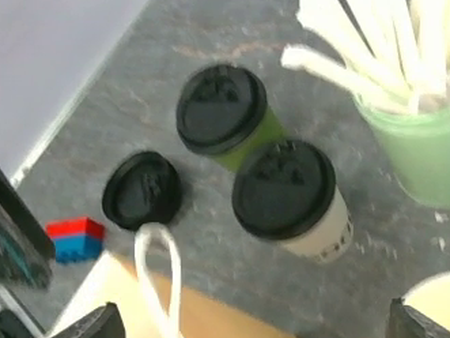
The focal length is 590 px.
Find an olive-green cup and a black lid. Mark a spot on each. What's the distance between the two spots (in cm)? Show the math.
Olive-green cup: at (443, 146), depth ≈ 43.1 cm
Black lid: at (284, 180), depth ≈ 47.7 cm
Gap across the image ≈ 11.7 cm
Depth gap = 47.7 - 43.1 = 4.6 cm
Straight-line distance = √(gap across the image² + depth gap²) = √(11.7² + 4.6²) = 12.6 cm
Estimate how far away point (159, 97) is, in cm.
72.8
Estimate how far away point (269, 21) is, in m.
0.692
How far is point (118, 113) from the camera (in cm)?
75.2
